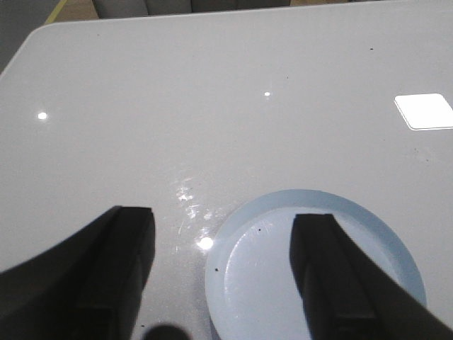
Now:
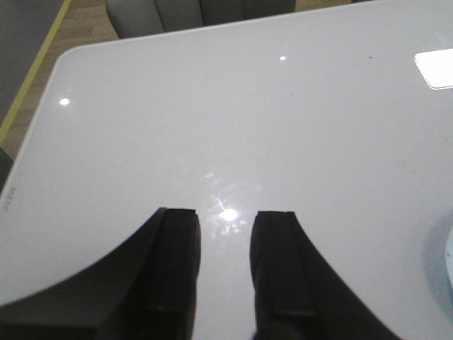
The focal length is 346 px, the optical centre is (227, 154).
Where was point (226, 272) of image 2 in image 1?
[206, 257]
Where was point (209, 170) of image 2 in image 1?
[192, 146]
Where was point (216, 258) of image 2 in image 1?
[194, 241]
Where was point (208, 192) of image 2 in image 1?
[190, 169]
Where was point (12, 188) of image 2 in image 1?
out of view
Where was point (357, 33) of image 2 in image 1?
[358, 29]
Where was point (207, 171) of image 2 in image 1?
[190, 148]
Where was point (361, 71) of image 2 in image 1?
[364, 62]
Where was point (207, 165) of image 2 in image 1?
[191, 141]
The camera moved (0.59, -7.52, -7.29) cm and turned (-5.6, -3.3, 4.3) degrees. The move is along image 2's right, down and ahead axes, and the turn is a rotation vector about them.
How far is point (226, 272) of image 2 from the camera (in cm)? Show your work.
Match in image 1: (206, 257)
Lens distortion: small
With the camera's turn undone = (206, 257) rotated by (5.6, 3.3, -4.3) degrees = (233, 222)
Parallax in y = 222 - 272 = -50 px
Pixels from centre = 222 - 154 = 68 px
Depth = (focal length * move down - pixels from centre * move ahead) / parallax = (346 * (-7.52) - 68 * (-7.29)) / (-50) = (-2601.92 - (-495.72)) / (-50) = -2106.2 / (-50) = 42.1 cm
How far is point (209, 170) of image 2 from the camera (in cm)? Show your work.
Match in image 1: (192, 146)
Lens distortion: small
With the camera's turn undone = (192, 146) rotated by (5.6, 3.3, -4.3) degrees = (210, 114)
Parallax in y = 114 - 170 = -56 px
Pixels from centre = 114 - 154 = -40 px
Depth = (focal length * move down - pixels from centre * move ahead) / parallax = (346 * (-7.52) - (-40) * (-7.29)) / (-56) = (-2601.92 - 291.6) / (-56) = -2893.52 / (-56) = 51.7 cm
